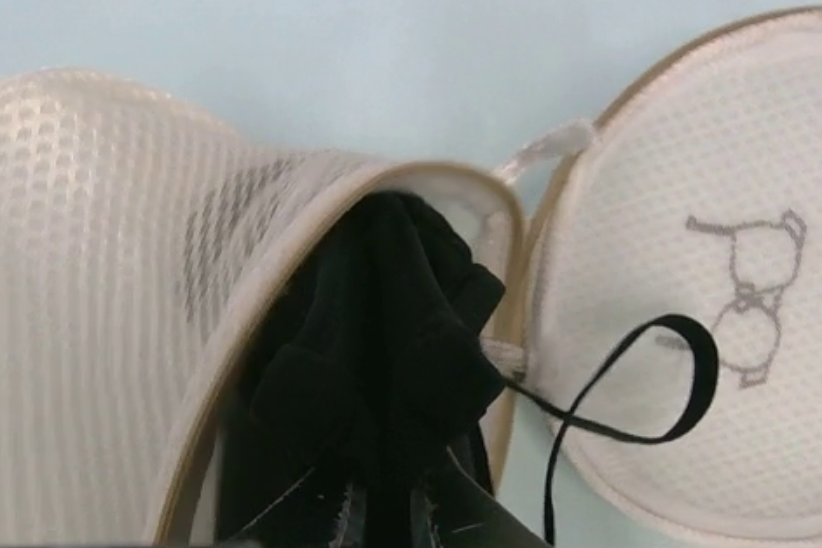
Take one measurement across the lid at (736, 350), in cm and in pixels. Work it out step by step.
True span ~ 17.6 cm
Endpoints: (736, 25), (736, 543)
Apparent span = 543 - 25 = 518 px
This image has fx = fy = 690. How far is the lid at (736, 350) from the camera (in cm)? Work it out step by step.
Distance = focal length * true span / apparent span = 690 * 17.6 / 518 = 23.4 cm
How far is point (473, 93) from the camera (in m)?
0.27
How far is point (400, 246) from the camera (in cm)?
12.7
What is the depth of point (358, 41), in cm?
27.8
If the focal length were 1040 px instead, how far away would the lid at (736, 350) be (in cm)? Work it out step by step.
Distance = focal length * true span / apparent span = 1040 * 17.6 / 518 = 35.3 cm
